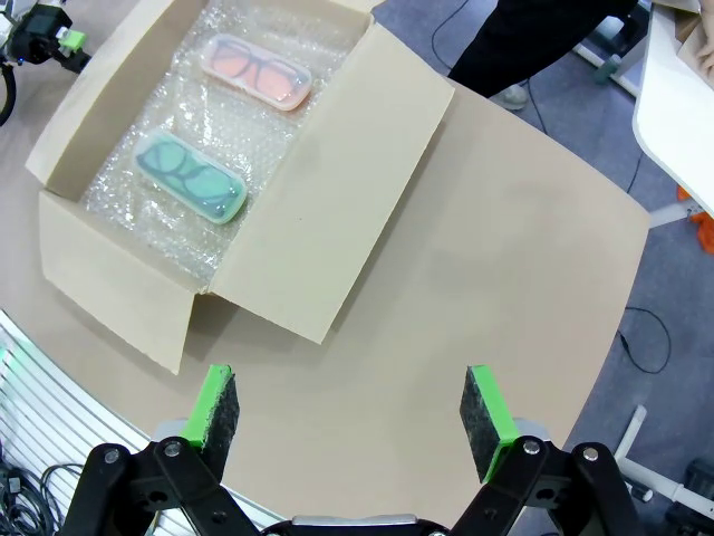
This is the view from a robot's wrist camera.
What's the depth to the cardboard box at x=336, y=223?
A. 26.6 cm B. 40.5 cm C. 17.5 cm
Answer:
B. 40.5 cm
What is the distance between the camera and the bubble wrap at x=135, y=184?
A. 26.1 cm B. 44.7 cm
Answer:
B. 44.7 cm
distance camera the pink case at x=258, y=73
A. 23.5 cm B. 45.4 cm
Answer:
B. 45.4 cm
